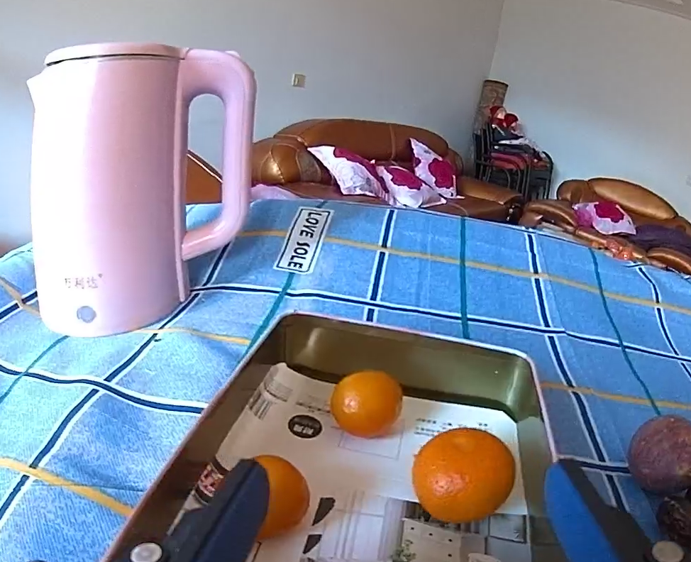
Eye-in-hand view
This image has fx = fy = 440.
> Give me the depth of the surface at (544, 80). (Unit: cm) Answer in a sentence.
From where the picture was taken, the surface at (544, 80) is about 375.1 cm away.
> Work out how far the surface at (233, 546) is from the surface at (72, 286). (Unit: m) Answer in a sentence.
The estimated distance from the surface at (72, 286) to the surface at (233, 546) is 0.275 m.
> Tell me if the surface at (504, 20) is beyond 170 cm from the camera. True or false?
True
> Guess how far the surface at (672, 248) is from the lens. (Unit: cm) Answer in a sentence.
The estimated depth of the surface at (672, 248) from the camera is 270.0 cm.
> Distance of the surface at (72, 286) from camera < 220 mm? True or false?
False
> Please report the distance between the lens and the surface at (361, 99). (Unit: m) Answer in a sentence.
Along the camera's viewing axis, the surface at (361, 99) is 3.031 m out.
